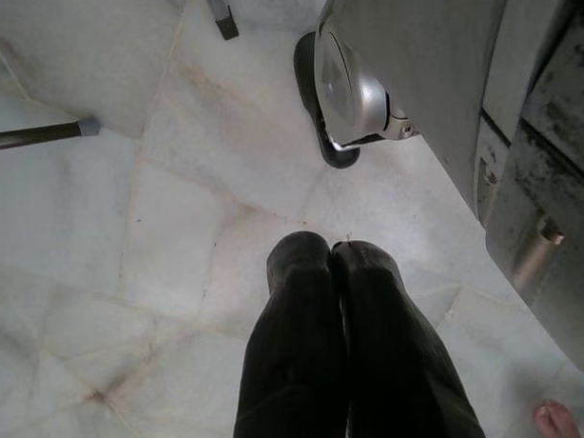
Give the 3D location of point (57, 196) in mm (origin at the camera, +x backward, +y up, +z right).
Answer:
(-612, 36, -372)

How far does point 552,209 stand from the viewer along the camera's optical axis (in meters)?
0.112

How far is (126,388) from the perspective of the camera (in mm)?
741

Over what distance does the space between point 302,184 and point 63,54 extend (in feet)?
1.279

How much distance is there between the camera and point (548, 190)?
0.111 metres

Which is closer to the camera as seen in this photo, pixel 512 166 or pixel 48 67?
pixel 512 166

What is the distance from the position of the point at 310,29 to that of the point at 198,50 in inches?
6.33

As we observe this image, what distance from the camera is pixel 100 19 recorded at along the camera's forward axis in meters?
0.526

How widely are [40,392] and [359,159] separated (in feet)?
2.432

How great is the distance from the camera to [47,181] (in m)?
0.603

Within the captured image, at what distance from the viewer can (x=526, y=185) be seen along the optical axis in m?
0.122

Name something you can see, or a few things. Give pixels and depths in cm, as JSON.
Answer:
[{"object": "marble floor", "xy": [131, 226], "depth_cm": 63.0}]

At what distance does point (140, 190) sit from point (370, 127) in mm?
446

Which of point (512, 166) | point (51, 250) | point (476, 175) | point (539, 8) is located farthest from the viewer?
point (51, 250)

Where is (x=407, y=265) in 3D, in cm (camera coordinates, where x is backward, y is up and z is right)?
(-65.6, -7.9, 19.7)

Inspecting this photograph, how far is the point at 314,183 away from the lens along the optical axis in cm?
61.0

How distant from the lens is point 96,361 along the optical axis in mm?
719
